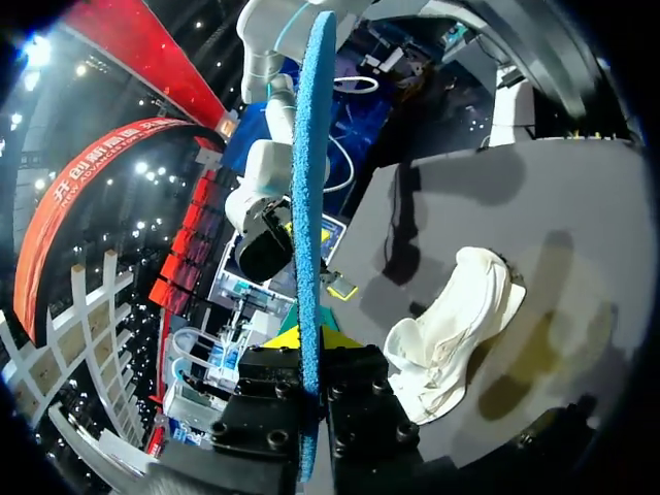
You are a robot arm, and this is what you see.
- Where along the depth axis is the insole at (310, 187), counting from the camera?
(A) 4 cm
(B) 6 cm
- (B)
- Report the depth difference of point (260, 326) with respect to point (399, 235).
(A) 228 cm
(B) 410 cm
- (B)
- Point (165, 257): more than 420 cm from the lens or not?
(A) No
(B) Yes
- (B)
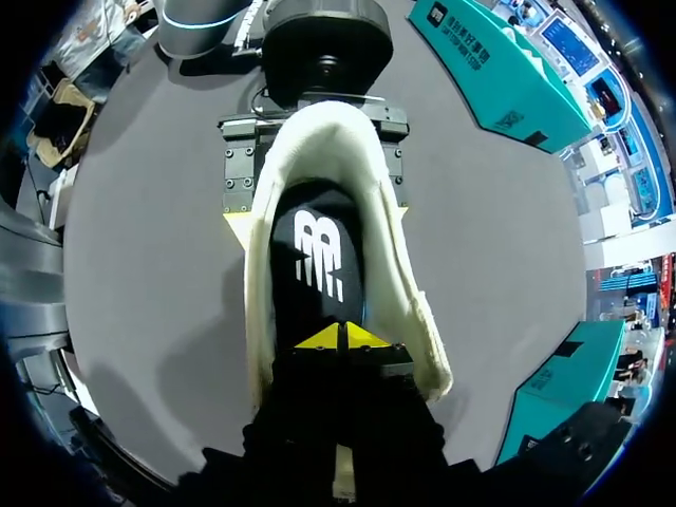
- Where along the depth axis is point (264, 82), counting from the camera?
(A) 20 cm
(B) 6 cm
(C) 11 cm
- (A)
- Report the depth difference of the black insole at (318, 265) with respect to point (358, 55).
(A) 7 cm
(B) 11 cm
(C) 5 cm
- (C)
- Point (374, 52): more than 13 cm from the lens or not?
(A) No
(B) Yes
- (A)
